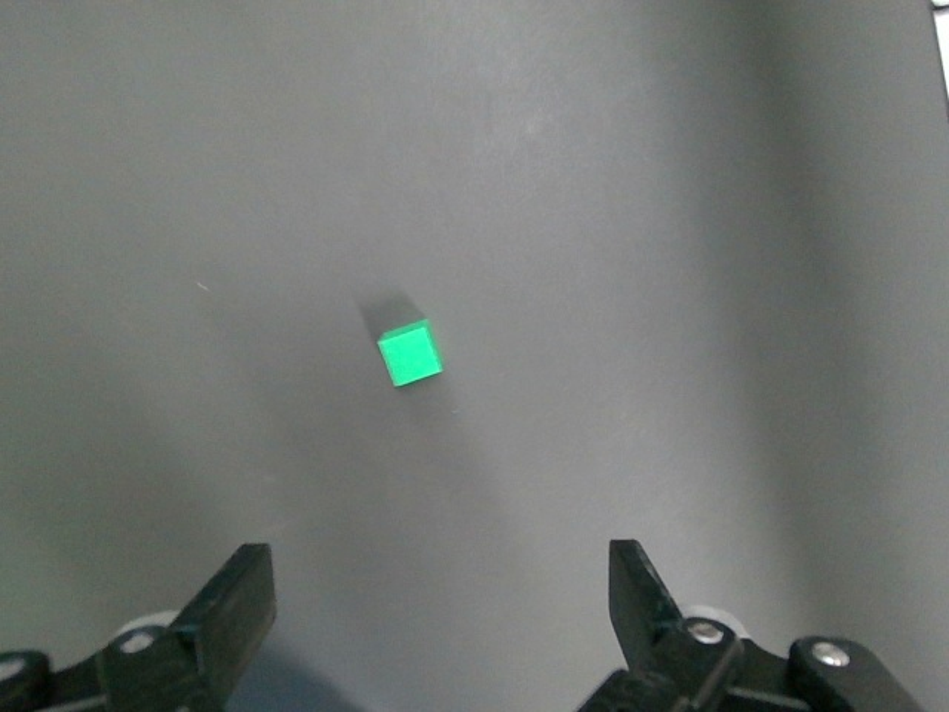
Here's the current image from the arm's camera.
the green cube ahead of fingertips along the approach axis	9.9 inches
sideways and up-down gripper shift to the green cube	left: 1.5 inches and up: 1.9 inches
